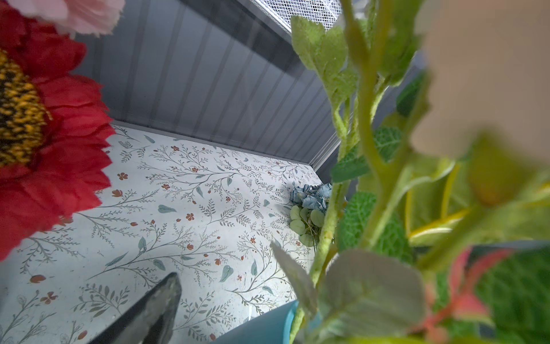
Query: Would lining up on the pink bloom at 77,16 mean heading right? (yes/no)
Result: no
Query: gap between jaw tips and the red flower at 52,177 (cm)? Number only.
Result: 10.5
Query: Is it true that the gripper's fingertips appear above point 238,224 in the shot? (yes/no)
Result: no
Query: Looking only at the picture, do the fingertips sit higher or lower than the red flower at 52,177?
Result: lower
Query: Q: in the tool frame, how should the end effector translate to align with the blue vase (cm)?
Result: left: 0.4, down: 6.8
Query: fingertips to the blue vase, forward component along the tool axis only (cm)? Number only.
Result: 1.5
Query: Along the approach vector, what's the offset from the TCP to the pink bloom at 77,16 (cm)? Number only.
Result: 4.4
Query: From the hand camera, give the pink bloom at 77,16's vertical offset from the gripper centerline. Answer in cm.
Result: up: 10.7
